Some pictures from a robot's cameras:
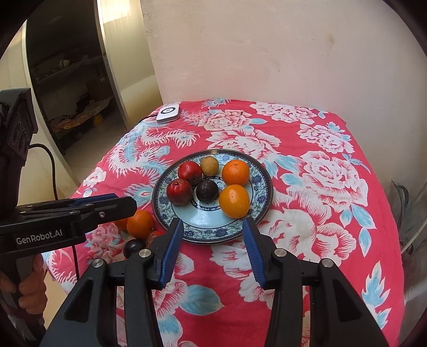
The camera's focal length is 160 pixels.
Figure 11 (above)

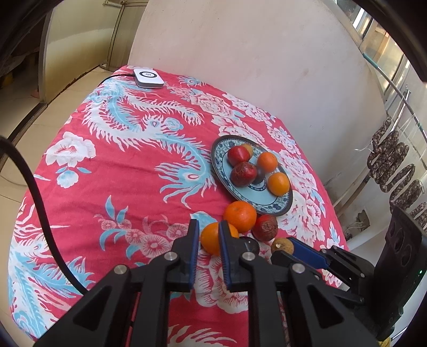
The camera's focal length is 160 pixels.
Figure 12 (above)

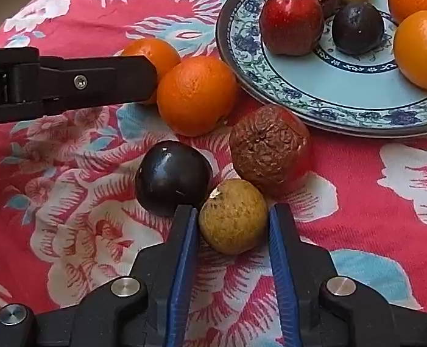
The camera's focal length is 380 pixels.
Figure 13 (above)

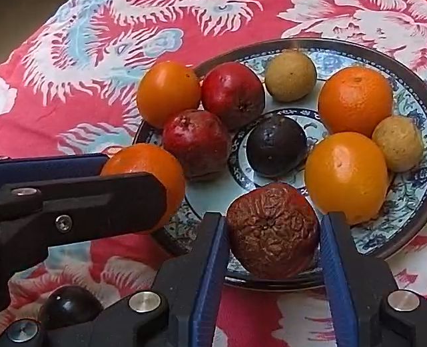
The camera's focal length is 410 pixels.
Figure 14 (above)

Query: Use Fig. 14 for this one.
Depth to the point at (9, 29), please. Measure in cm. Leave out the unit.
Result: 177.8
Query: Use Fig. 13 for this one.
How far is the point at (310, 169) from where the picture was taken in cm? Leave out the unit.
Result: 14.2
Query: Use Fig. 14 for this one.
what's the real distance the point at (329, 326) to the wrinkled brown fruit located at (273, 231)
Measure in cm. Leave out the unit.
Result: 5.0
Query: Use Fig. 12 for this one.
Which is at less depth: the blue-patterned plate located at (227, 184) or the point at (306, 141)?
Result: blue-patterned plate located at (227, 184)
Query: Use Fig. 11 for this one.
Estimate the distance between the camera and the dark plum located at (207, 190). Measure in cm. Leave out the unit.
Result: 18.7
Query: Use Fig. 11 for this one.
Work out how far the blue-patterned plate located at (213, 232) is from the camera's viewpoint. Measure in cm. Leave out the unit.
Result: 16.5
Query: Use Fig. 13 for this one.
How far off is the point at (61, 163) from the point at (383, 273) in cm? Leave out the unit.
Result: 14.4
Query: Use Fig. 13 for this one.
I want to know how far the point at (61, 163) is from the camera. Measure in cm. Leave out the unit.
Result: 16.8
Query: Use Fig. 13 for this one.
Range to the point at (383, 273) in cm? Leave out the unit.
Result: 11.4
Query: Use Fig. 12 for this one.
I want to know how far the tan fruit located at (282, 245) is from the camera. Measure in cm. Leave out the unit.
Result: 13.8
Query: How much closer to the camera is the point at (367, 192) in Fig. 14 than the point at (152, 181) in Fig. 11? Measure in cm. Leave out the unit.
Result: 10.2
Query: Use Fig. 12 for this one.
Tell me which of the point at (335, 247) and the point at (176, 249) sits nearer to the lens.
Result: point at (176, 249)
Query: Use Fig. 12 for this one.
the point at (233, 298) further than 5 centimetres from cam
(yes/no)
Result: Yes
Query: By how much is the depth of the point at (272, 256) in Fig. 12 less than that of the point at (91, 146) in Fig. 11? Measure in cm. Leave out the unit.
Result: 155.1
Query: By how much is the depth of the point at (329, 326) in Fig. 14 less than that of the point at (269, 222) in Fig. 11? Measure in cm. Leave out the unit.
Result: 3.1
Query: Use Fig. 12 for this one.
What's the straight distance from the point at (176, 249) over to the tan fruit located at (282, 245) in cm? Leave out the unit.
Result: 10.7
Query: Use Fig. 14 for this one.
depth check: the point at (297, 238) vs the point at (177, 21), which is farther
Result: point at (177, 21)
